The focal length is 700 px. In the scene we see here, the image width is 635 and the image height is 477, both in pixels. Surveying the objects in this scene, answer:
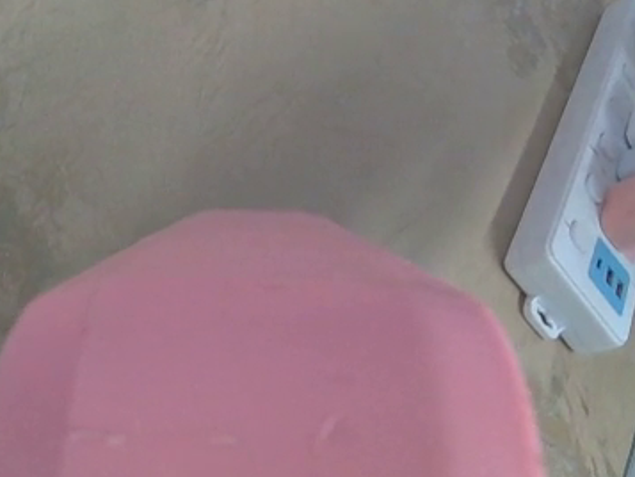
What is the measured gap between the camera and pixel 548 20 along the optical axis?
516 millimetres

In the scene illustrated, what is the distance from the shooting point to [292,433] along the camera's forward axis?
5.9 cm

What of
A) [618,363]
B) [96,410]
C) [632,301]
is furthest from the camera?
[618,363]

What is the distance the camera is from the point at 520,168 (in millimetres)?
434

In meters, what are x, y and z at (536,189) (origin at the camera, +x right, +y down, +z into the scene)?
(0.127, -0.028, 0.422)

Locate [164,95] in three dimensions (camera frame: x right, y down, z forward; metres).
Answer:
(-0.062, -0.058, 0.280)

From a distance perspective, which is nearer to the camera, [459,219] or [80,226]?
[80,226]

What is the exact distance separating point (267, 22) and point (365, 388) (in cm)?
29.4

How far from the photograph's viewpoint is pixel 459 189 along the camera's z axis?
0.39m

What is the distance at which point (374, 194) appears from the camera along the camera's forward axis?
34.3 centimetres

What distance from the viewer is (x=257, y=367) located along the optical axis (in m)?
0.06

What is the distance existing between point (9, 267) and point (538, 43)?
0.40 m

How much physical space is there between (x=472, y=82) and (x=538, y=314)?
0.14 metres

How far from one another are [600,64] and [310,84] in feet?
0.82

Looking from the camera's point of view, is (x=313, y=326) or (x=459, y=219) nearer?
(x=313, y=326)

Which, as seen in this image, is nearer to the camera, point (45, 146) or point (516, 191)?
point (45, 146)

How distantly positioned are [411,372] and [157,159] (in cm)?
22.1

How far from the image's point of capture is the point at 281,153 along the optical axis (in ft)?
1.02

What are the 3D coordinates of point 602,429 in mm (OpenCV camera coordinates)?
(163, 110, 408)

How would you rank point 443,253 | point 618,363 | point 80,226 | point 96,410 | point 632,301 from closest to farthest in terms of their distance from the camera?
1. point 96,410
2. point 80,226
3. point 443,253
4. point 632,301
5. point 618,363

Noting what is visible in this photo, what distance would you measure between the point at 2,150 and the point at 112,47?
6.7cm

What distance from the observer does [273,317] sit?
0.217 ft

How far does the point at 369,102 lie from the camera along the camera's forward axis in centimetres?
36.1
